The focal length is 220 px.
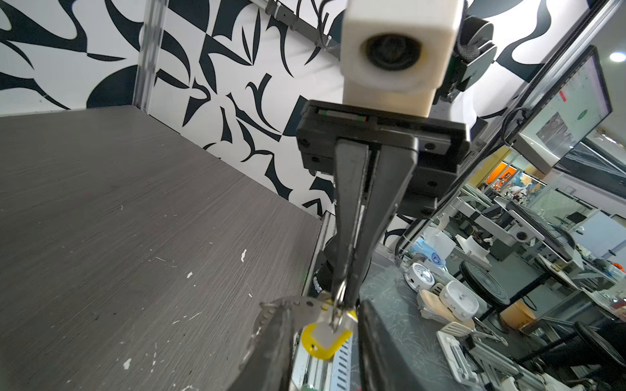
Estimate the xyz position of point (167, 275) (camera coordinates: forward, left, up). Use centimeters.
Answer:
(40.5, 24.9, -12.7)

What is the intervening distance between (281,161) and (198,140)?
0.31 m

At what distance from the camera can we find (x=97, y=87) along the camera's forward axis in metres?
0.66

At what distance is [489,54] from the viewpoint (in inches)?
7.56

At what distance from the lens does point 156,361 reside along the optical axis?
31.8 cm

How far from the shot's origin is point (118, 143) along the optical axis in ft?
1.92

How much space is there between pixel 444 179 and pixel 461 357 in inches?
25.52

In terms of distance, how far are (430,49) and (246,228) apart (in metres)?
0.56

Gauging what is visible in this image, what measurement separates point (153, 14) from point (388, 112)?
87.2 centimetres

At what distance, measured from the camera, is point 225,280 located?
0.45 metres

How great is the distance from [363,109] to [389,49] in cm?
6.3

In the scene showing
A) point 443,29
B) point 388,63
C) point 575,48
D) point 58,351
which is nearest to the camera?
point 443,29

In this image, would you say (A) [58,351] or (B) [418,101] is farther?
(A) [58,351]

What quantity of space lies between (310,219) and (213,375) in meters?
0.46

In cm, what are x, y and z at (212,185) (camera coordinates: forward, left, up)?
(63.5, 27.6, 2.8)

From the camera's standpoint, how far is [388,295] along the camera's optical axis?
0.63 metres

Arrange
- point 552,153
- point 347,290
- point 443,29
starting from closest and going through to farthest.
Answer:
point 443,29, point 347,290, point 552,153

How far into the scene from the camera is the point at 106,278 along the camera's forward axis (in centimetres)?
36.1

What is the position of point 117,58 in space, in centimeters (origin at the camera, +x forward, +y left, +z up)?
(66.3, 56.0, 37.1)

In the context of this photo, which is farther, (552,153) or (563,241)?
(552,153)

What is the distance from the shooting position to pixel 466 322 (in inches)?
24.25

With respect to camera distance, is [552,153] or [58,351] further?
[552,153]

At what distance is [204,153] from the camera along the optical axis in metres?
0.73
